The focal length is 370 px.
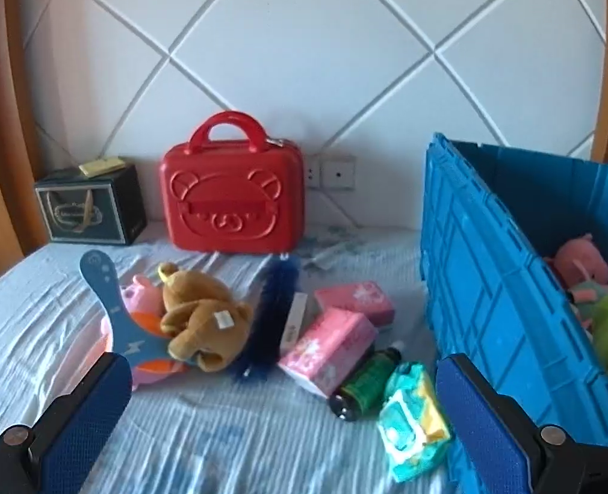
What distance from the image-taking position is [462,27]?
623mm

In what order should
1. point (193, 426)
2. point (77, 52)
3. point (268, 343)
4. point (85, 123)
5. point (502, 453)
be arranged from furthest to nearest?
1. point (85, 123)
2. point (77, 52)
3. point (268, 343)
4. point (193, 426)
5. point (502, 453)

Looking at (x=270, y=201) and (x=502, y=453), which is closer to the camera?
(x=502, y=453)

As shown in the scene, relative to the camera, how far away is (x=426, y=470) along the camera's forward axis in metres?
0.37

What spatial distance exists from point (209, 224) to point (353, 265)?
30.2 cm

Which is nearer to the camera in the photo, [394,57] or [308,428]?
[308,428]

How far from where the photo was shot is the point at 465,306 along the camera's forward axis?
0.34 m

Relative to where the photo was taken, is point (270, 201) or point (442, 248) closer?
point (442, 248)

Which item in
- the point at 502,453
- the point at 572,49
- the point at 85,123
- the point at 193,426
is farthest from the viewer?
the point at 85,123

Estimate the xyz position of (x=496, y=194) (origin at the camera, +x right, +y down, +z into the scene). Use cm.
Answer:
(32.6, -8.9, 56.1)

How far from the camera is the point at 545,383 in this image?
0.552 ft

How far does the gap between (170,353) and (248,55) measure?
60.4 centimetres

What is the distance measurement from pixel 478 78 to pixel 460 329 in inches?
23.44

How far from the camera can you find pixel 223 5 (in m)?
0.65

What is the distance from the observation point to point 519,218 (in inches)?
22.50

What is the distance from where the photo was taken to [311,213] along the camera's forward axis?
88.2 centimetres

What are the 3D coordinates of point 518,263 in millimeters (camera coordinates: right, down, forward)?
(163, 12, 247)

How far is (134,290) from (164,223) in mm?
405

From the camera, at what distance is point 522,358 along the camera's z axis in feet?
0.67

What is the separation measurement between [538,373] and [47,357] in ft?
2.20

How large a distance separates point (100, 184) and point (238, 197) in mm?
331

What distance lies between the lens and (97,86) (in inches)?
29.61

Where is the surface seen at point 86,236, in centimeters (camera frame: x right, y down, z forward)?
(-53.6, -2.6, 80.4)
